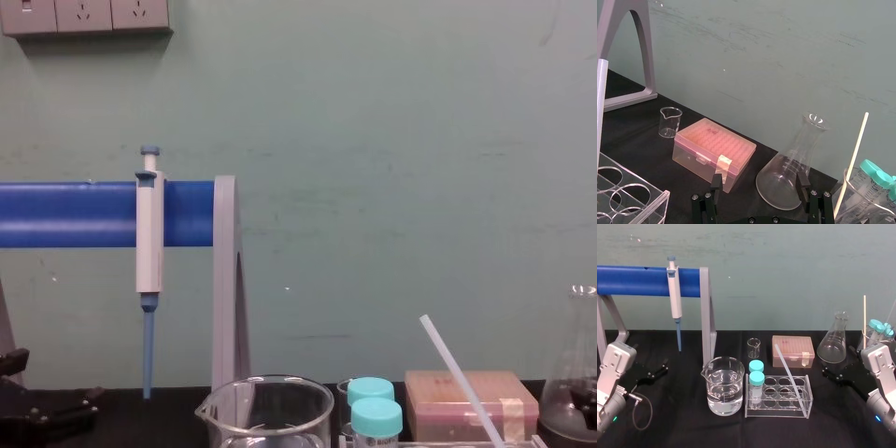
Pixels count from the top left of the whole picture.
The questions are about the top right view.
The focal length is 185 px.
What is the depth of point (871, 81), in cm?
54.4
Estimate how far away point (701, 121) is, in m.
0.34
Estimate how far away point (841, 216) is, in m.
0.27
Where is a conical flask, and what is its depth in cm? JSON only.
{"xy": [784, 177], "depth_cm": 28.0}
